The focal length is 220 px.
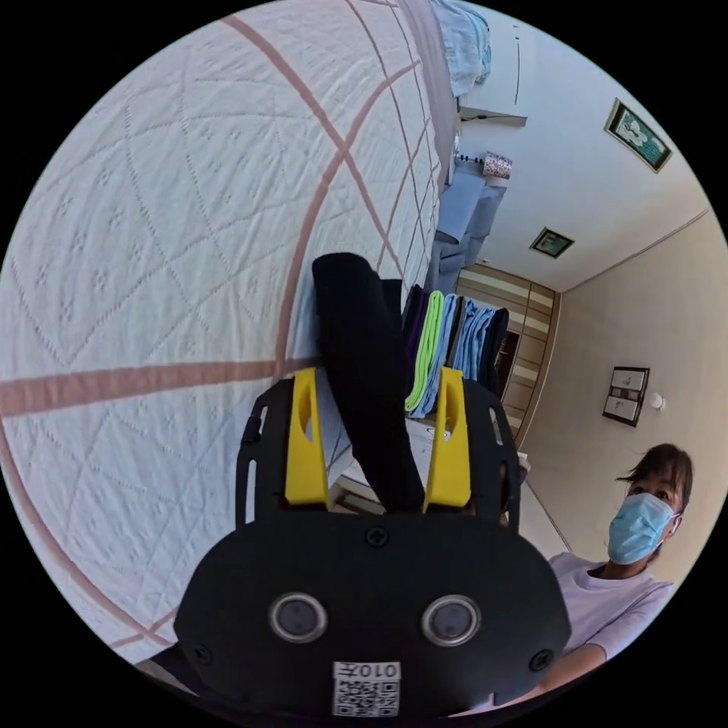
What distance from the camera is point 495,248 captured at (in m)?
2.556

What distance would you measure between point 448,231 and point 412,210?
1.266 meters

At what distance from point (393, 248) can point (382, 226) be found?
77mm

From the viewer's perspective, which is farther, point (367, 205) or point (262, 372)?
point (367, 205)

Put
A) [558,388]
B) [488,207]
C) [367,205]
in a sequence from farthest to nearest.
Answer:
[558,388] → [488,207] → [367,205]

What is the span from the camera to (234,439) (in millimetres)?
114

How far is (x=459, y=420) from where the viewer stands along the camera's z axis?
0.083 metres

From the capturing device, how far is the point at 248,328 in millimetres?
110

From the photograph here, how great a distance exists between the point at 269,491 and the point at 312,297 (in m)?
0.137

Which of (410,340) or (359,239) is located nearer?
(359,239)

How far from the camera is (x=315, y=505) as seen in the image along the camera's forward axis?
61mm

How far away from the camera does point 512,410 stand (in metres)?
3.162

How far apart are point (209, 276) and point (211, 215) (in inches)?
1.09

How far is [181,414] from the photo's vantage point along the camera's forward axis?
77 millimetres

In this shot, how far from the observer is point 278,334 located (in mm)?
135

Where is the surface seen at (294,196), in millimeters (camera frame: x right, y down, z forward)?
(-43, -104, 105)

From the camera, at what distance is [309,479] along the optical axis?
6.7 centimetres

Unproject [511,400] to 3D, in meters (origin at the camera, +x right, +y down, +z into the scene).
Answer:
(2.559, 0.622, 3.170)

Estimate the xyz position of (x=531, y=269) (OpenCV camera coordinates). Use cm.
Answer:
(268.9, -155.0, 264.0)

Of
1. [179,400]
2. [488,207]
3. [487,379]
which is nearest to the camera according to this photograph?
[179,400]

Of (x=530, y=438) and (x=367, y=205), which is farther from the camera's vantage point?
(x=530, y=438)

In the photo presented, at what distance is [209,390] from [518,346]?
160.29 inches

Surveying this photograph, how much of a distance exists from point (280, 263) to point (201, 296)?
0.180 feet
